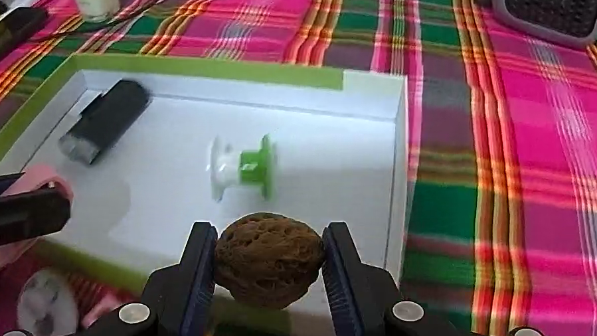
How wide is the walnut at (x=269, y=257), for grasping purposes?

approx. 0.028 m

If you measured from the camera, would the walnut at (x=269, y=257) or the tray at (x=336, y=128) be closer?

the walnut

